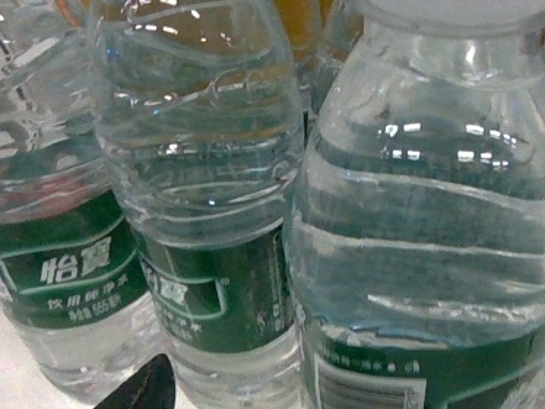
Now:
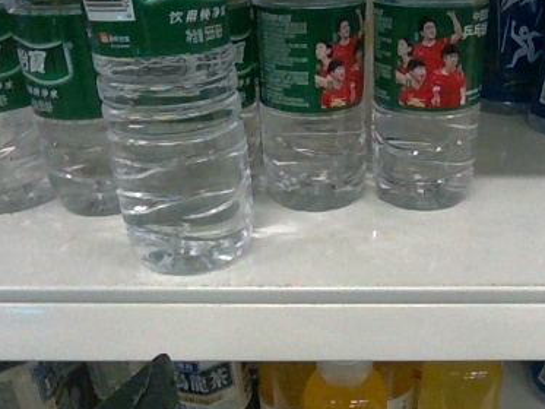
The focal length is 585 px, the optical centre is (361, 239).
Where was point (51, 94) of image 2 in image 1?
[192, 326]
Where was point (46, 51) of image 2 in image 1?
[188, 286]
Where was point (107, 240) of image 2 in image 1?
out of view
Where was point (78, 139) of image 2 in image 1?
[223, 367]
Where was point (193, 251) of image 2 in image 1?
out of view
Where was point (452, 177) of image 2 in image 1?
out of view
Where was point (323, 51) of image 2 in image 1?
out of view
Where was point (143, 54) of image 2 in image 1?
out of view
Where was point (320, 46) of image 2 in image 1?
out of view
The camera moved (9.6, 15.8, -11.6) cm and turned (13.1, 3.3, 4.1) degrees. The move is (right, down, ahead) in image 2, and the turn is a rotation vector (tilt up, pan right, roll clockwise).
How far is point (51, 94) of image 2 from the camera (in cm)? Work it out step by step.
Same point in image 1: (192, 326)
Lens distortion: small
Without the rotation = (192, 326) rotated by (-13.1, -3.3, -4.1) degrees = (154, 488)
Parallax in y = 488 − 94 = 394 px
Pixels from centre = 488 − 239 = 249 px
Depth = (focal length × move down − pixels from centre × move ahead) ÷ parallax = (585 × 15.8 − 249 × (-11.6)) ÷ 394 = (9243 − (-2888.4)) ÷ 394 = 12131.4 ÷ 394 = 30.8 cm
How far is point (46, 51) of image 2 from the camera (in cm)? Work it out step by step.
Same point in image 1: (188, 286)
Lens distortion: small
Without the rotation = (188, 286) rotated by (-13.1, -3.3, -4.1) degrees = (150, 443)
Parallax in y = 443 − 51 = 392 px
Pixels from centre = 443 − 239 = 204 px
Depth = (focal length × move down − pixels from centre × move ahead) ÷ parallax = (585 × 15.8 − 204 × (-11.6)) ÷ 392 = (9243 − (-2366.4)) ÷ 392 = 11609.4 ÷ 392 = 29.6 cm
